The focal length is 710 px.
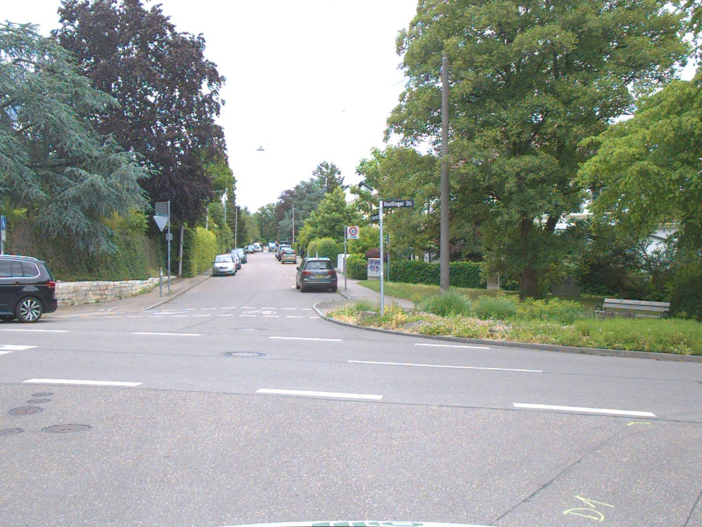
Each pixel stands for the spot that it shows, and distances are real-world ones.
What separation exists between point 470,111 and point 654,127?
437 inches

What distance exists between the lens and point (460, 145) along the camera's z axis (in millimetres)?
26696

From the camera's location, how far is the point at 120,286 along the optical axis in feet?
97.5

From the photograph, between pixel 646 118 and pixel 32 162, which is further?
pixel 32 162

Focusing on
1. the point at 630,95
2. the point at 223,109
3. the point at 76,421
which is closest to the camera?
the point at 76,421

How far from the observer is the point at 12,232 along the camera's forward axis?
25578mm

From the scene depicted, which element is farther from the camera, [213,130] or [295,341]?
[213,130]

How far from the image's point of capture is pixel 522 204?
2593 centimetres

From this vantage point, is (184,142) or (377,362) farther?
(184,142)

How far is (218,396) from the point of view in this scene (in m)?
7.82

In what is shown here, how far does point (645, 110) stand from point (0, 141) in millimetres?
21072

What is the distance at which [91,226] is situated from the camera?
27.1m

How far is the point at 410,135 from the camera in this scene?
30983 mm

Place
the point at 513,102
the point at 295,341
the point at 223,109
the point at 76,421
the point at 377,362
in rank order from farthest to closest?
the point at 223,109 → the point at 513,102 → the point at 295,341 → the point at 377,362 → the point at 76,421

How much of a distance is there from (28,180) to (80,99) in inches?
233

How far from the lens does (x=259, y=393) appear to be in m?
8.16

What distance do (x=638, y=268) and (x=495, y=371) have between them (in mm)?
24996

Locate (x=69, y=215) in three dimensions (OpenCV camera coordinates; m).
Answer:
(-10.36, -1.67, 25.81)

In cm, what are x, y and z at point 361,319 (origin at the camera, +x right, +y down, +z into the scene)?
(27, 141, 1854)

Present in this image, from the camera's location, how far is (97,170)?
28.4 m

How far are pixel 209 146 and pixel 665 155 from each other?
2930 cm

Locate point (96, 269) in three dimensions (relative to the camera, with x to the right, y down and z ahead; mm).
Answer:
(-10607, 247, 29280)

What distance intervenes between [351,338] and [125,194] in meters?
18.8
